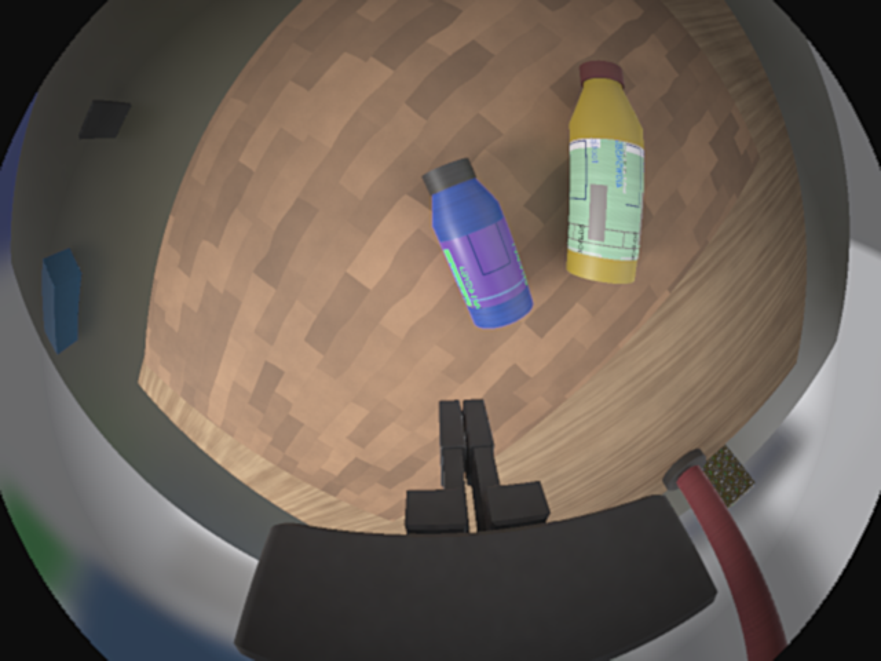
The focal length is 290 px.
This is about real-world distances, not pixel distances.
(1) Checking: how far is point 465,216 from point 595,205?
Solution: Approximately 0.08 m
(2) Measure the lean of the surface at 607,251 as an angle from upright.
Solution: Approximately 64 deg
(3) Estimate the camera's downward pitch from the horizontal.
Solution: Approximately 65 deg
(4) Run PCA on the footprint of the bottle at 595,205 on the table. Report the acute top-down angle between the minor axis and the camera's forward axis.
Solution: Approximately 88 deg
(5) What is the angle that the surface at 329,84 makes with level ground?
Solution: Approximately 0 deg
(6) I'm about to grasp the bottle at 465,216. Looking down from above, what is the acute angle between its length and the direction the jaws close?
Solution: Approximately 68 deg
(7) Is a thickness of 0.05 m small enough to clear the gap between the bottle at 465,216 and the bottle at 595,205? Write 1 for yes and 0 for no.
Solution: 0
